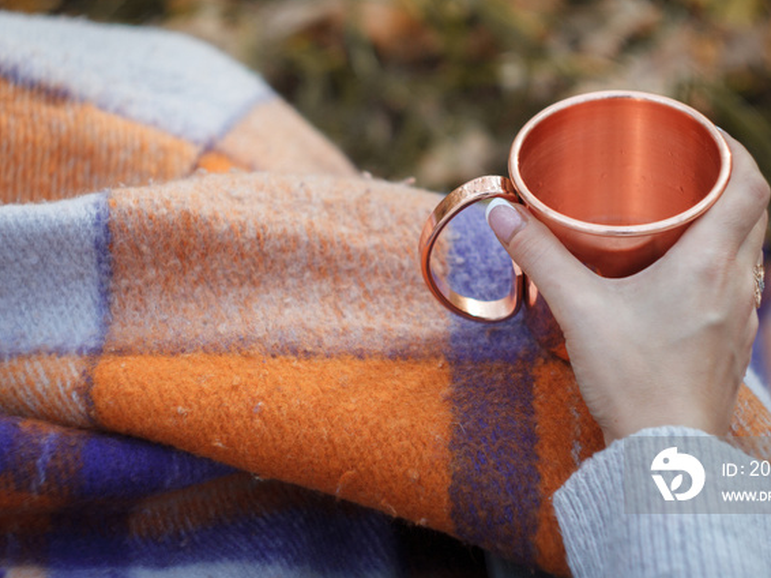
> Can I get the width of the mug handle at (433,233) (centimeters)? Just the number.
3.6
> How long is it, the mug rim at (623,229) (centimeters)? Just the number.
7.8
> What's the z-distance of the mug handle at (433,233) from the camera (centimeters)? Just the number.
44.0
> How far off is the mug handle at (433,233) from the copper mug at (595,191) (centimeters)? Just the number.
9.9
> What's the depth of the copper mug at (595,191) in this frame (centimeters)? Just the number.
50.7
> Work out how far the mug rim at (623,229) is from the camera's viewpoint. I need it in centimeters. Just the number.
41.0
